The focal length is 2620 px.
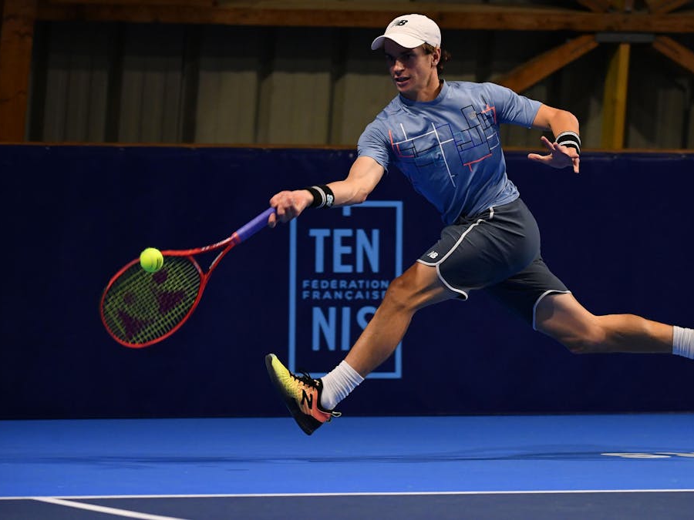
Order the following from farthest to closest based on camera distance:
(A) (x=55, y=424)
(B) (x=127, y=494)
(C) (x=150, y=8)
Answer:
1. (C) (x=150, y=8)
2. (A) (x=55, y=424)
3. (B) (x=127, y=494)

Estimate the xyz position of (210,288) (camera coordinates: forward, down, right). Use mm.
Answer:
(14030, 152, -727)

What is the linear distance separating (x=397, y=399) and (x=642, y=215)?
1.67 meters

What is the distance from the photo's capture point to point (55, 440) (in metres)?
12.8

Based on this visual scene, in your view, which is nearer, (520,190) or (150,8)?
(520,190)

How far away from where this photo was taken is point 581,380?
1438 cm

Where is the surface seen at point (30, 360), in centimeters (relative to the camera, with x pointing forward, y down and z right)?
(1393, 53, -168)

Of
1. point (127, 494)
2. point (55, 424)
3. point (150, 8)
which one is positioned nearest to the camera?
point (127, 494)

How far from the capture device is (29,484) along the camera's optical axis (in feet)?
34.0

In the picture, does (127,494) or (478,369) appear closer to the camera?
(127,494)

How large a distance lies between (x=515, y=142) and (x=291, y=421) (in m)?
8.54

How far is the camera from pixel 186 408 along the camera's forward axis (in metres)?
14.1

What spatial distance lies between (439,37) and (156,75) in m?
11.4

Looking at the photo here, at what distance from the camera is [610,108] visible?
21139mm

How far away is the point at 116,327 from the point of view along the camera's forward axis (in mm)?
10760

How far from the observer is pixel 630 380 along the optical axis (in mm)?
14421

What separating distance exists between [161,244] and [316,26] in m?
7.38

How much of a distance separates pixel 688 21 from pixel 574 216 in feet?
23.8

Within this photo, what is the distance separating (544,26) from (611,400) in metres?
7.04

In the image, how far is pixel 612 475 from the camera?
10632mm

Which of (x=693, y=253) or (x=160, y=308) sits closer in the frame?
(x=160, y=308)

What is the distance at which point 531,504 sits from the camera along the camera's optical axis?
30.4ft

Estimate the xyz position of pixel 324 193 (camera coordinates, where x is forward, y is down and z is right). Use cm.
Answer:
(939, -24, -8)
